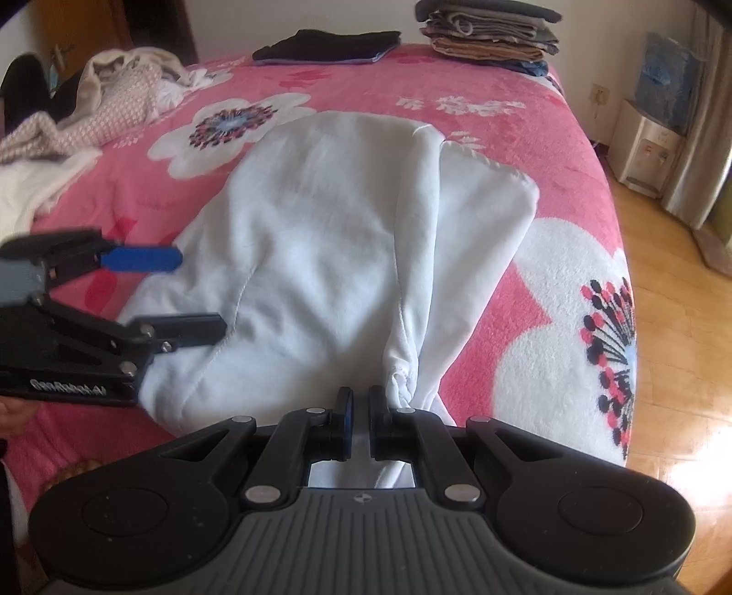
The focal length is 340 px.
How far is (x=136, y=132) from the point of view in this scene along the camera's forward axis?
436mm

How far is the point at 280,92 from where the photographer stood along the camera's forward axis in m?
0.45

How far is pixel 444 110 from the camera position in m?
0.34

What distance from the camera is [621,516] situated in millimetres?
42

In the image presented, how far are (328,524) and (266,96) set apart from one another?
1.872 feet

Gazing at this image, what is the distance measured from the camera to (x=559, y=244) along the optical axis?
0.21 meters

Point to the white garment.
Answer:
[330, 256]

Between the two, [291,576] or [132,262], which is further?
[132,262]

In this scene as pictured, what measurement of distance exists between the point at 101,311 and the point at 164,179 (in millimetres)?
183

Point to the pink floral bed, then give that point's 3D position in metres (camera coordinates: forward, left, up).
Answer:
(527, 137), at (0.298, -0.171, 0.189)

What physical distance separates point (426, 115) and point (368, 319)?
0.29m

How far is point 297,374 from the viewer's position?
155 mm

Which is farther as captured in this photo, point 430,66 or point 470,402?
point 430,66

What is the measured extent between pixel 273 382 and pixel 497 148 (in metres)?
0.29

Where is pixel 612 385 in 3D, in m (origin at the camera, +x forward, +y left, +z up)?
(0.161, -0.147, -0.041)

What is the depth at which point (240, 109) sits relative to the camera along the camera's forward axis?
1.371 feet

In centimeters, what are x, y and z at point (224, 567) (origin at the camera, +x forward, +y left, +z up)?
(3.7, 2.1, -3.7)

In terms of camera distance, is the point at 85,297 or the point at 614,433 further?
the point at 85,297

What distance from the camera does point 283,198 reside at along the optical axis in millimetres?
219
